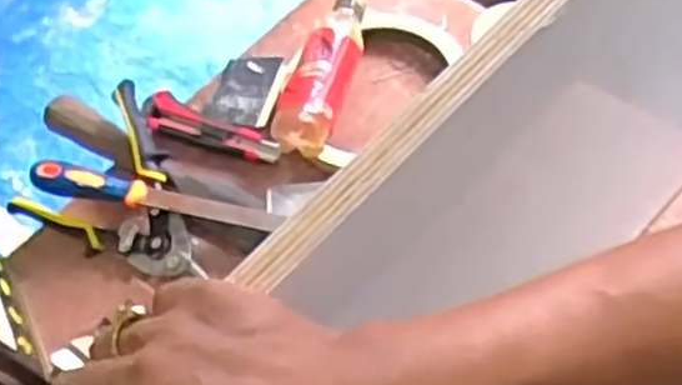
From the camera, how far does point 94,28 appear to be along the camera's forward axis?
2.154m

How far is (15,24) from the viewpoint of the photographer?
2.136 metres

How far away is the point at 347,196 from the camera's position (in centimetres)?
40.8

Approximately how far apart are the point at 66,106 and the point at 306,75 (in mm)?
253

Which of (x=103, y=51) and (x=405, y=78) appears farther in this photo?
(x=103, y=51)

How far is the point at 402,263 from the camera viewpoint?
2.886 feet

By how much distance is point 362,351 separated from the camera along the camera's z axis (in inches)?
14.49

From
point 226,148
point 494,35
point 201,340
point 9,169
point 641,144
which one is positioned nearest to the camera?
point 201,340

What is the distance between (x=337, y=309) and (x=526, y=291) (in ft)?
1.711

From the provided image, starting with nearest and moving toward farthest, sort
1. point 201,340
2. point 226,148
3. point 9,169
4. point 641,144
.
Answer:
point 201,340
point 641,144
point 226,148
point 9,169

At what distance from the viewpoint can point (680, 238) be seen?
396mm

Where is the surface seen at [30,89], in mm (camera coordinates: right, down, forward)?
(-689, -228, 2030)

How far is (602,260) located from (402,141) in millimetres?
109

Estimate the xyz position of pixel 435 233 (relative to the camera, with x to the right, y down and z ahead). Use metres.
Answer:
(0.094, 0.040, 0.864)

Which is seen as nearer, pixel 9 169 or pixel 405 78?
pixel 405 78

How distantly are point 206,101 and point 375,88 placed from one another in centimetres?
17.0

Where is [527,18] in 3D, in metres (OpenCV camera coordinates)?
(0.094, -0.088, 0.438)

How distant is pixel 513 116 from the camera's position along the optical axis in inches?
30.13

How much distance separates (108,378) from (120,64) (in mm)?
1773

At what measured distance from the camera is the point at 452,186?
82.8cm

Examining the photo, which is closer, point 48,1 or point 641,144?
point 641,144

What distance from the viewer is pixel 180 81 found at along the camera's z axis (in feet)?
6.780

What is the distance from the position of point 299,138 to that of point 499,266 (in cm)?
24.7
